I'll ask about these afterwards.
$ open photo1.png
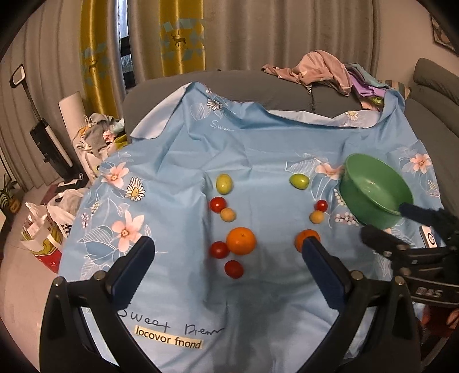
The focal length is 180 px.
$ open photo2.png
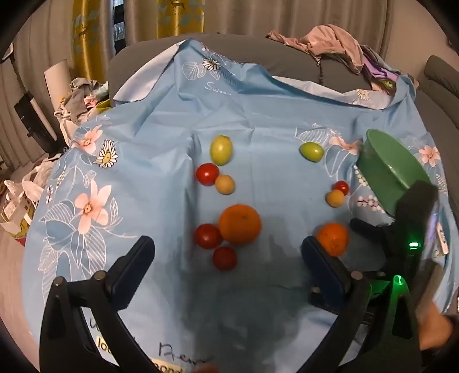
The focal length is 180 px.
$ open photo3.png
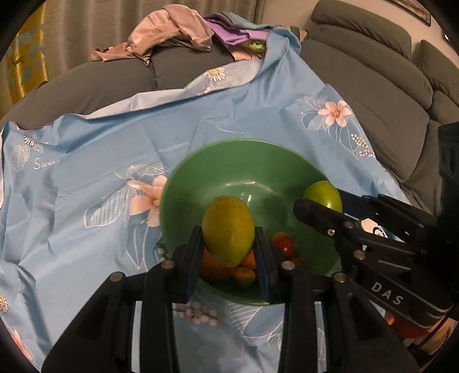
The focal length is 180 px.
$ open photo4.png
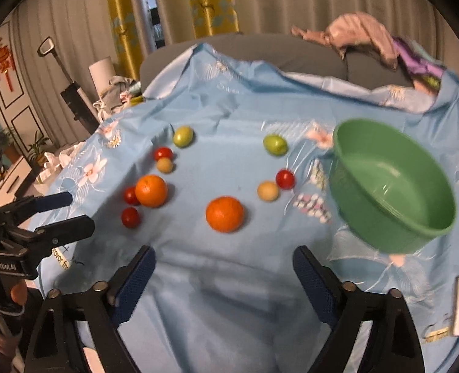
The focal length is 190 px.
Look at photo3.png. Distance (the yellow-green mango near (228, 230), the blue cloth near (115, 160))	315 millimetres
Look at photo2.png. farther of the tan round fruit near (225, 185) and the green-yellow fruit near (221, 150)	the green-yellow fruit
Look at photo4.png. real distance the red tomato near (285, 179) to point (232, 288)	149 millimetres
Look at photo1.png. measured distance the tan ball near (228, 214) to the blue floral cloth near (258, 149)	259 millimetres
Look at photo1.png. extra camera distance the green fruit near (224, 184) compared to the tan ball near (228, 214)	47 millimetres
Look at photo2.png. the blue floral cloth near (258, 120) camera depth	362 millimetres
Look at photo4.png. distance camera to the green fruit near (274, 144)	288 millimetres
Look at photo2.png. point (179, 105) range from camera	403 millimetres
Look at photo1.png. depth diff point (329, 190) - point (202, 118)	-235 millimetres
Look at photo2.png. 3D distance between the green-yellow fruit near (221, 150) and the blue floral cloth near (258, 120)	151 millimetres
